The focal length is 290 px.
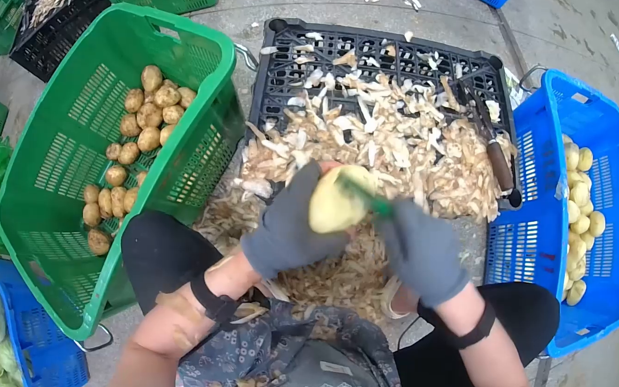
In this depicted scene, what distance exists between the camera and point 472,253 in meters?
0.744

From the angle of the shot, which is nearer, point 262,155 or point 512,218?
point 262,155

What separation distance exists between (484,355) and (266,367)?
0.994 feet

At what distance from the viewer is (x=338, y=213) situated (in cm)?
26.5

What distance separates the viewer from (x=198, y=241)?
15.02 inches

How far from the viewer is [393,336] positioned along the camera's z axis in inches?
27.74

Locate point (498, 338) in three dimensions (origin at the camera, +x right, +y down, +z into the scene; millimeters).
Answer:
(215, 171, 243)

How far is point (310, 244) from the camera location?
27.5 cm

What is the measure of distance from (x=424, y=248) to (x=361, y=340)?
0.312 metres

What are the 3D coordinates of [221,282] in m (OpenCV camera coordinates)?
(-0.091, 0.093, 0.276)

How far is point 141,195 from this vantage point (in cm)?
38.3

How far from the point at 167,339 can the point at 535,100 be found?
0.842 m

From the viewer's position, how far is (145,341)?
25.0 cm

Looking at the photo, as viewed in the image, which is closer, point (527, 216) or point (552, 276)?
point (552, 276)

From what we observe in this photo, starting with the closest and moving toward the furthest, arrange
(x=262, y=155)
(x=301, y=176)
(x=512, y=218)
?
(x=301, y=176), (x=262, y=155), (x=512, y=218)

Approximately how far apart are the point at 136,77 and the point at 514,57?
1.394 meters

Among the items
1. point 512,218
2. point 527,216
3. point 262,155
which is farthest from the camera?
point 512,218

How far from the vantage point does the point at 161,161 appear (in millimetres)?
391

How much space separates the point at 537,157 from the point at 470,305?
19.35 inches

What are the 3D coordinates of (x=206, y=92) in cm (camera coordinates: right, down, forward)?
(-16.7, -15.9, 41.6)

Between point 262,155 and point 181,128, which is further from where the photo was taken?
point 262,155

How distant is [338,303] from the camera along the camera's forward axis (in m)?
0.699

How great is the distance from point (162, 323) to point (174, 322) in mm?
17
